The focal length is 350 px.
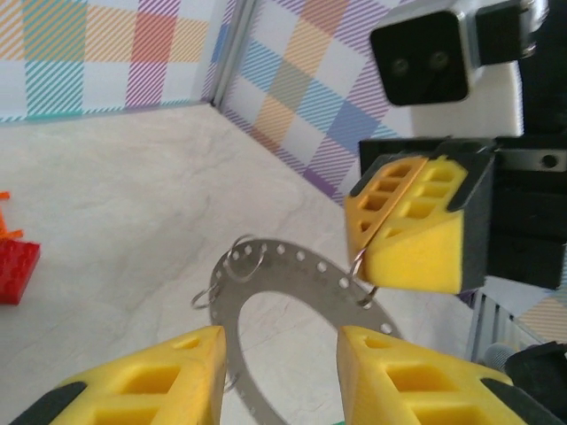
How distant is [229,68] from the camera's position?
0.821 m

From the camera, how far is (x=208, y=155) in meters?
0.653

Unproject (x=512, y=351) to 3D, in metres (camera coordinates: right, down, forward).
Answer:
(0.372, 0.220, 0.546)

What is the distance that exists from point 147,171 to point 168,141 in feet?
0.359

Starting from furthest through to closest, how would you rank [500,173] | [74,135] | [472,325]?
[472,325], [74,135], [500,173]

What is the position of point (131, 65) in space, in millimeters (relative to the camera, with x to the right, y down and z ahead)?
(-272, -275, 640)

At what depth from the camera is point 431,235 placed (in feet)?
0.406

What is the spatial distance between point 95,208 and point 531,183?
1.506ft

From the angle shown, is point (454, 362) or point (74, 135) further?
point (74, 135)

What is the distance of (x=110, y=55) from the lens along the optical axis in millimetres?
594

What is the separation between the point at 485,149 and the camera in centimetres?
15.1

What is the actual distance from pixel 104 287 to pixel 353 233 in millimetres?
331

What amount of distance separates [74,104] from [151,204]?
26.3 cm

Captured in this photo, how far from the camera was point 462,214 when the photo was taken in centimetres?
12.5

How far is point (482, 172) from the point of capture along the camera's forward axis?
13.8 centimetres

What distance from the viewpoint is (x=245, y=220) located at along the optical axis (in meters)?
0.558

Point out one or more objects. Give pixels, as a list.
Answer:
- flat grey perforated keyring (283,270)

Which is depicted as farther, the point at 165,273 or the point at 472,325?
the point at 472,325
